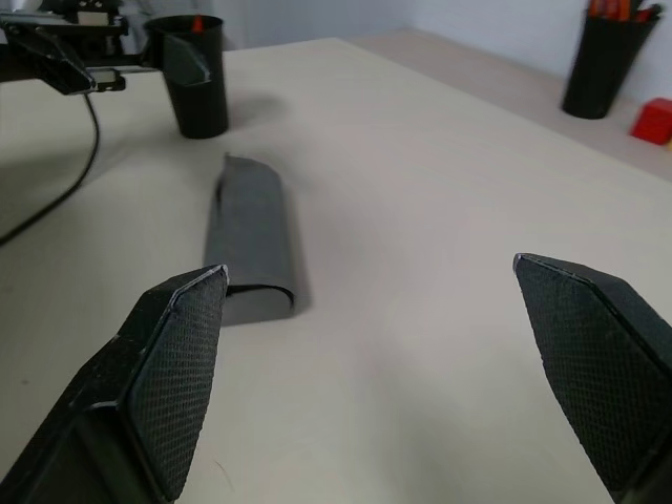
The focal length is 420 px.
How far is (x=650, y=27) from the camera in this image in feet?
1.488

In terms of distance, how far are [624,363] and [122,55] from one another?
0.378 m

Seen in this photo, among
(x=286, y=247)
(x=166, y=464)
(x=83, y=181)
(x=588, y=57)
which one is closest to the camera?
(x=166, y=464)

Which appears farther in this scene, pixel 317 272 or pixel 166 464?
pixel 317 272

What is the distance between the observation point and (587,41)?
0.493 m

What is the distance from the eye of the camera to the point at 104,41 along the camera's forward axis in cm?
30.9

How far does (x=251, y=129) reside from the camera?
0.494m

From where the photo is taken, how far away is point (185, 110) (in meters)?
0.448

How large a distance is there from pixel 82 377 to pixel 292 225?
297mm

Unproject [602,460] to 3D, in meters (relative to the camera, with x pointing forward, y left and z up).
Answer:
(0.070, -0.045, -0.035)

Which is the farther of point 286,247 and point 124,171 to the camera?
point 124,171

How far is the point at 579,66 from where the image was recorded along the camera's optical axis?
51.4cm

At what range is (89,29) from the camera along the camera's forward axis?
0.298 meters

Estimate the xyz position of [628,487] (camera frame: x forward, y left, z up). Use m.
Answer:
(0.064, -0.046, -0.037)

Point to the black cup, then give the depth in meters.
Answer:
[204, 110], 0.448 meters

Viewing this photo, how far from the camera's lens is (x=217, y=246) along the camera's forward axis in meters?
0.281

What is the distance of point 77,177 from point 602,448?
1.494 feet

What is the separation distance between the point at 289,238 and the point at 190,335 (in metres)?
0.232
